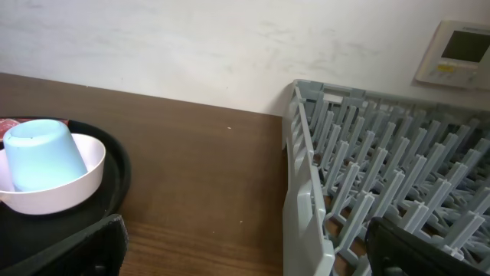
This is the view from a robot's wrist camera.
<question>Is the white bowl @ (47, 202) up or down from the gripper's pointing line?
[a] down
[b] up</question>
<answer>a</answer>
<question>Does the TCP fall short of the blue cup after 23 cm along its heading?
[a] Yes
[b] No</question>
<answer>b</answer>
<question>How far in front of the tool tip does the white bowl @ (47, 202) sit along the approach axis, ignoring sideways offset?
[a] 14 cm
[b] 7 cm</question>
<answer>a</answer>
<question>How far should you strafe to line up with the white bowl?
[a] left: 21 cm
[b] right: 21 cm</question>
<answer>a</answer>
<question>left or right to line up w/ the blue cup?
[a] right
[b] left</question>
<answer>b</answer>
